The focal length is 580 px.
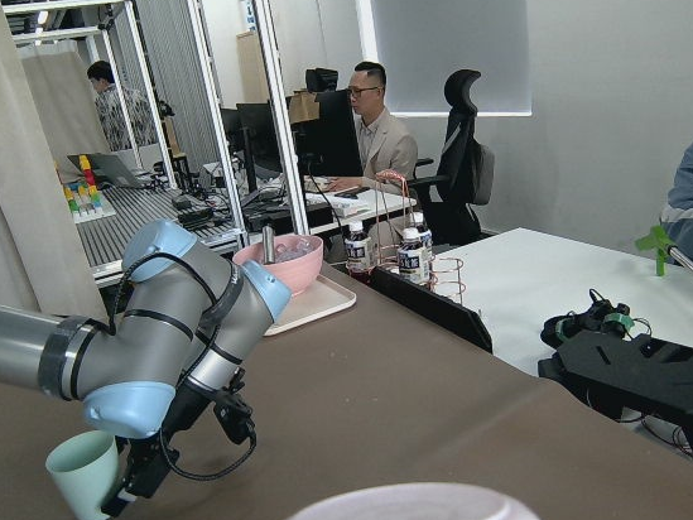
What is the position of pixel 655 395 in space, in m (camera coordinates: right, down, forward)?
(0.375, 0.165, 0.699)

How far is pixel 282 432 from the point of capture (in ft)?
2.590

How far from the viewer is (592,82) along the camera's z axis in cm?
282.1

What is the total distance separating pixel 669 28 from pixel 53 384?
271.1 cm

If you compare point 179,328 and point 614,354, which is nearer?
point 179,328

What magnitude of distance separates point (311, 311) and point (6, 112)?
105.1cm

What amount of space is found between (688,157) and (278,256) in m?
1.077

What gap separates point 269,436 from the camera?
785mm

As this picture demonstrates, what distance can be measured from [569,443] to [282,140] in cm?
92.9

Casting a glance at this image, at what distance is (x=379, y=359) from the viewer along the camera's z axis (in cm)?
93.5

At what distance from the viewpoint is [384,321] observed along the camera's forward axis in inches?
42.15

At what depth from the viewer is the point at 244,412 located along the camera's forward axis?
721 mm

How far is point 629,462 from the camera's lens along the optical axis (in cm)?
63.0

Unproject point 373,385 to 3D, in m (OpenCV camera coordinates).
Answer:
(0.039, 0.186, 0.864)

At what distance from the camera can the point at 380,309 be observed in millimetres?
1116

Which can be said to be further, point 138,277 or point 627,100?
point 627,100

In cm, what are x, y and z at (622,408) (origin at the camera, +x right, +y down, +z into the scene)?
(37.5, 20.1, 78.3)

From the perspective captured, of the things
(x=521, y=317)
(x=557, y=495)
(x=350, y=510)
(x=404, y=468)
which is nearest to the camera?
(x=350, y=510)

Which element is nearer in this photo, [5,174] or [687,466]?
[687,466]

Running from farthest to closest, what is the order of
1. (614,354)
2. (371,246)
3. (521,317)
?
(371,246), (521,317), (614,354)

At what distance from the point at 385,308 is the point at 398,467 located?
1.506ft

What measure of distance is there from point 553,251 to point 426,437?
95.5 centimetres

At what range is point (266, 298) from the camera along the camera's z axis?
0.703 meters
